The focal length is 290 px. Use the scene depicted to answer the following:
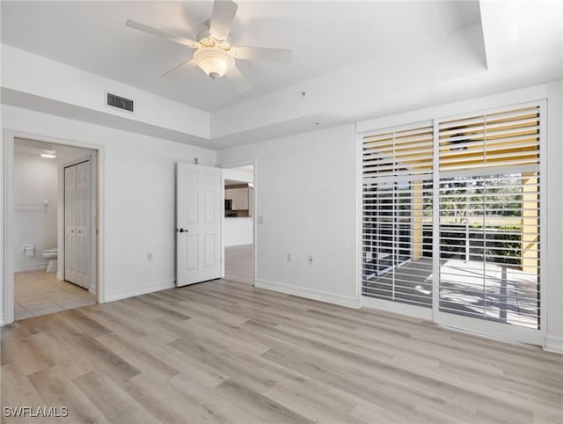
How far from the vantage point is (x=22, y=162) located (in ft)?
21.1

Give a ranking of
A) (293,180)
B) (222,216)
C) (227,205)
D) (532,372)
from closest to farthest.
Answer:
(532,372)
(293,180)
(222,216)
(227,205)

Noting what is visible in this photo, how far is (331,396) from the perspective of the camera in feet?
6.72

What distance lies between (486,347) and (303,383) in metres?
1.87

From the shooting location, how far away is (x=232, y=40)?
9.18 feet

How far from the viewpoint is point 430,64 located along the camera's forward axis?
9.29ft

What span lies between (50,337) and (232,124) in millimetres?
3474

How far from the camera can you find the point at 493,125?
305cm

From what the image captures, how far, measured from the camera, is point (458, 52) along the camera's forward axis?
269 cm

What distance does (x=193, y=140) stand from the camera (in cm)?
505

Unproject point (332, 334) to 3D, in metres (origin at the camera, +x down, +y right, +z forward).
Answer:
(1.28, 0.53, 3.08)

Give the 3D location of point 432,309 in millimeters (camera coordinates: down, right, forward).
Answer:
(1129, 1752, 3424)

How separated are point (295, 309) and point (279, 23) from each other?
3.22 metres

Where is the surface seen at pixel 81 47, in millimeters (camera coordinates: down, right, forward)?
(-1657, -2011, 2963)

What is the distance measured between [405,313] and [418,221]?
114 centimetres

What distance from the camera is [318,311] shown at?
380 centimetres

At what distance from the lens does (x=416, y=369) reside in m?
2.38

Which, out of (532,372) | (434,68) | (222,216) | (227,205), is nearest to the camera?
(532,372)

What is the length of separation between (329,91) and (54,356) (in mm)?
3875

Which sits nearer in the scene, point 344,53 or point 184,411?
point 184,411

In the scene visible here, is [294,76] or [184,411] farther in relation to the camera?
[294,76]

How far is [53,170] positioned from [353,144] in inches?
271

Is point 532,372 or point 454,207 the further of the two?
point 454,207
